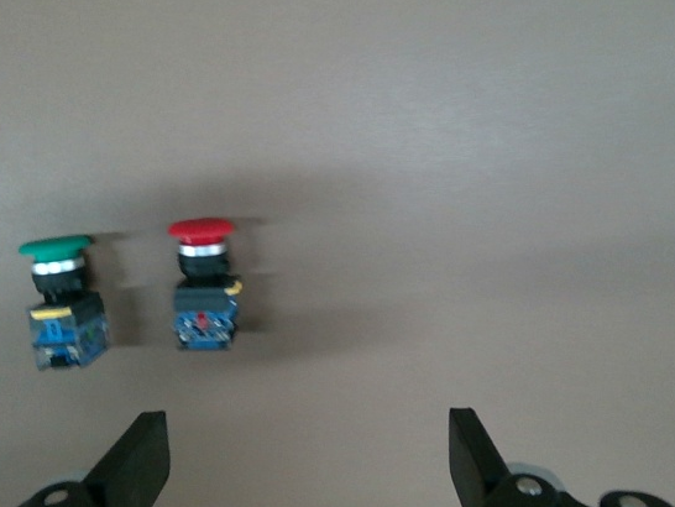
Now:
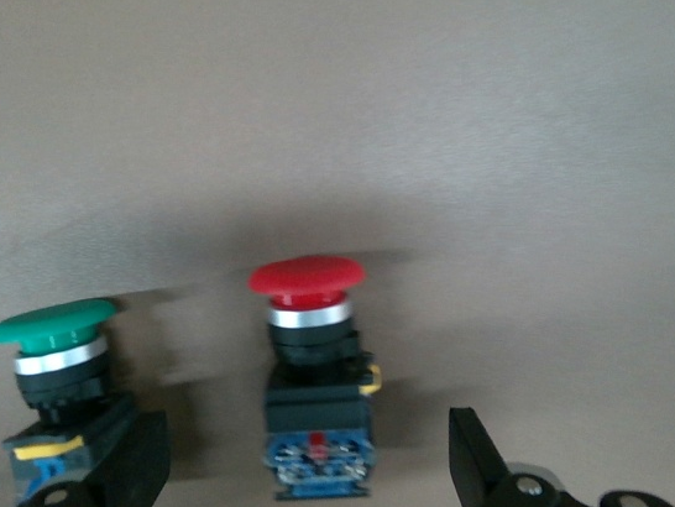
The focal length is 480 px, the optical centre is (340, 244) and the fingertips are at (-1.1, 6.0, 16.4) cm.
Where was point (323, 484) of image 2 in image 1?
[204, 342]
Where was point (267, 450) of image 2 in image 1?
[174, 322]
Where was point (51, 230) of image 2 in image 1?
[50, 192]
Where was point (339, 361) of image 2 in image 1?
[217, 276]
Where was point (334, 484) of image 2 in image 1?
[210, 342]
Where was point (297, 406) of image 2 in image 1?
[191, 298]
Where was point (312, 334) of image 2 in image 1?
[201, 259]
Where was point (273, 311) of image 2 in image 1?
[181, 246]
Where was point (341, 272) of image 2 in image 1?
[221, 226]
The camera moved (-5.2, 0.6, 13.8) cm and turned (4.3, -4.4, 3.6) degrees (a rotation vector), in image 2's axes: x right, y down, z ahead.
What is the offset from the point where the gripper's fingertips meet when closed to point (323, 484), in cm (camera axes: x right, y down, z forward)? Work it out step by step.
Same point in image 1: (204, 342)
Lens distortion: small
Corrected for the turn = (204, 342) rotated by (-4.3, 4.4, -3.6) degrees = (248, 385)
Disparity in y = 385 - 484 = -99 px
Pixels from centre = 385 - 244 = 141 px
Depth = (focal length · move down - pixels from centre · move ahead) / disparity = (480 · 0.6 - 141 · 13.8) / (-99) = (288 - 1945.8) / (-99) = -1657.8 / (-99) = 16.7 cm
Right of the camera = (x - centre x) · depth / focal length = (323 - 340) · 16.7 / 480 = -0.6 cm
Down from the camera = (y - centre y) · depth / focal length = (484 - 244) · 16.7 / 480 = 8.3 cm
From the fingertips = (right, down, depth) - fingertips = (-0.6, 8.3, 16.7) - (-1.1, 6.0, 16.4) = (0.5, 2.3, 0.3) cm
Would closing now pinch that exact spot? no
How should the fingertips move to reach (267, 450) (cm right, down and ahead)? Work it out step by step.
Same point in image 1: (174, 322)
Lens distortion: small
Corrected for the turn = (174, 322) rotated by (-4.3, 4.4, -3.6) degrees = (218, 366)
Disparity in y = 366 - 450 = -84 px
Pixels from centre = 366 - 244 = 122 px
Depth = (focal length · move down - pixels from centre · move ahead) / disparity = (480 · 0.6 - 122 · 13.8) / (-84) = (288 - 1683.6) / (-84) = -1395.6 / (-84) = 16.6 cm
Right of the camera = (x - centre x) · depth / focal length = (267 - 340) · 16.6 / 480 = -2.5 cm
Down from the camera = (y - centre y) · depth / focal length = (450 - 244) · 16.6 / 480 = 7.1 cm
From the fingertips = (right, down, depth) - fingertips = (-2.5, 7.1, 16.6) - (-1.1, 6.0, 16.4) = (-1.4, 1.1, 0.2) cm
Would closing now pinch that exact spot? maybe
